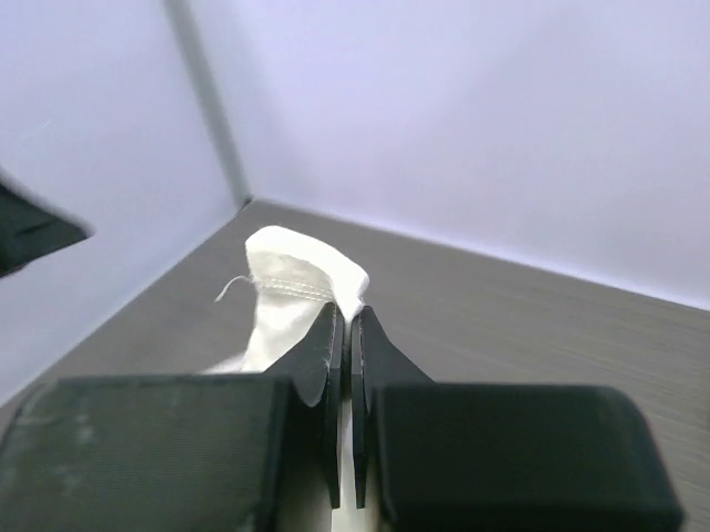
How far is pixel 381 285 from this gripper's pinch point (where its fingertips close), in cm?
55.2

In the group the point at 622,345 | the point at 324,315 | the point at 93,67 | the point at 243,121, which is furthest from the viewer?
the point at 243,121

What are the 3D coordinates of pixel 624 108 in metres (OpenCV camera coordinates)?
(0.318, -0.187, 0.511)

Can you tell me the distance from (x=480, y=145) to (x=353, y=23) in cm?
25.1

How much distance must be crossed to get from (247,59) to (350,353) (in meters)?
0.76

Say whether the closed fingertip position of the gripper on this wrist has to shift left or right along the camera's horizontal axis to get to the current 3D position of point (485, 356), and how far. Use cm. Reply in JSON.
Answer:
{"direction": "right", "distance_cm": 17.3}

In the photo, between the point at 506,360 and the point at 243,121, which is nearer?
the point at 506,360

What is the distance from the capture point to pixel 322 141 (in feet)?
2.54

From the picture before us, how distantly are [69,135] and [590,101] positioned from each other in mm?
755

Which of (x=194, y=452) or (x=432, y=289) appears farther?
(x=432, y=289)

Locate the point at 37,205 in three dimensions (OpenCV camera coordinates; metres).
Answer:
(-0.267, -0.050, 0.359)

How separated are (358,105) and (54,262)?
557 millimetres

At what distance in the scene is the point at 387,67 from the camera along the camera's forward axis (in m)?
0.62

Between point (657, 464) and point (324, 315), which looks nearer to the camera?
point (657, 464)

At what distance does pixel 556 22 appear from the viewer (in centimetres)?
49.2

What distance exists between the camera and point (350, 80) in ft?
2.19

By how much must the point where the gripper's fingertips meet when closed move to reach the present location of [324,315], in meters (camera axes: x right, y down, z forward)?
(-0.007, -0.003, -0.018)

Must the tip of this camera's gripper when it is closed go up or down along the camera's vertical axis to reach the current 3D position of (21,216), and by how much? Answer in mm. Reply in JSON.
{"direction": "up", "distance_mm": 56}

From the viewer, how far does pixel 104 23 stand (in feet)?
2.24

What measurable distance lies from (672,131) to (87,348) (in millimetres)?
866

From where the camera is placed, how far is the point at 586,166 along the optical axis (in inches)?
22.65

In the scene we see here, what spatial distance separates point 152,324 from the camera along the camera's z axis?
27.77 inches

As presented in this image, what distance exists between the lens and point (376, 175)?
2.499ft

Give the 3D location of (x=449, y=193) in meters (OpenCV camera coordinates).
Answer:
(0.152, -0.117, 0.708)

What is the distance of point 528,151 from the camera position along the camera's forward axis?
1.969 feet

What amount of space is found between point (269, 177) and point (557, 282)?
1.924ft

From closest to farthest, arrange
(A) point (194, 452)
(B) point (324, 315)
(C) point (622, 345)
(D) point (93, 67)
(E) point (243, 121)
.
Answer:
(A) point (194, 452) → (B) point (324, 315) → (C) point (622, 345) → (D) point (93, 67) → (E) point (243, 121)
